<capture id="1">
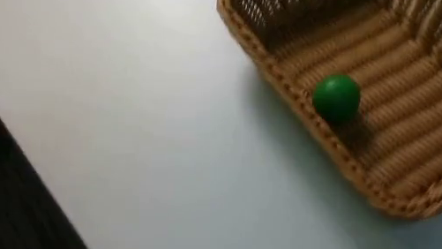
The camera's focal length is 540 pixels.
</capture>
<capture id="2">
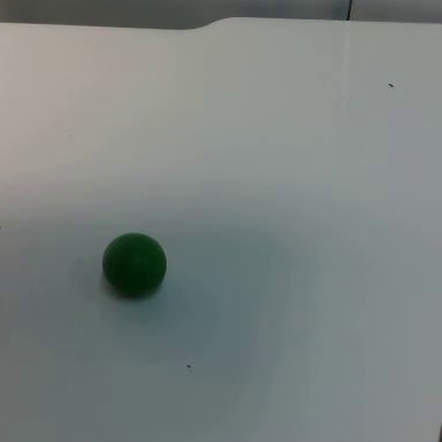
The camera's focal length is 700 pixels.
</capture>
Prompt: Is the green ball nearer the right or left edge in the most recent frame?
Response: left

